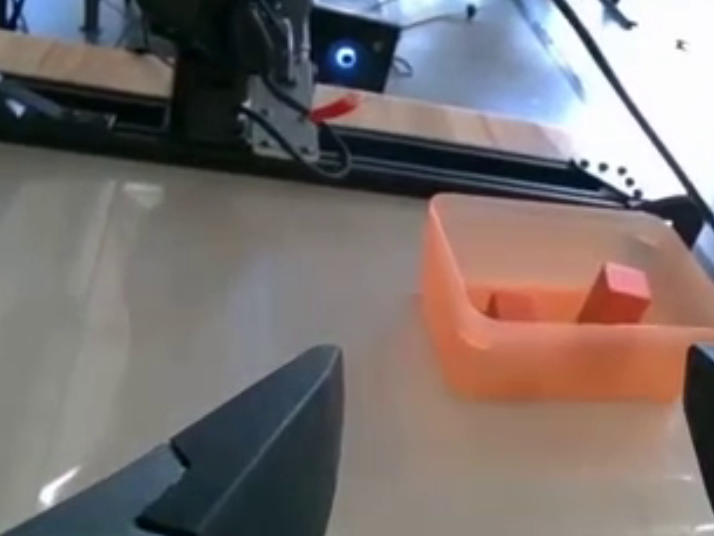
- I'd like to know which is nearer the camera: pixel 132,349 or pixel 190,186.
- Pixel 132,349.
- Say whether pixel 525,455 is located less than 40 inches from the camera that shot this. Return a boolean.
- True
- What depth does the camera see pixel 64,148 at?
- 22.3 inches.
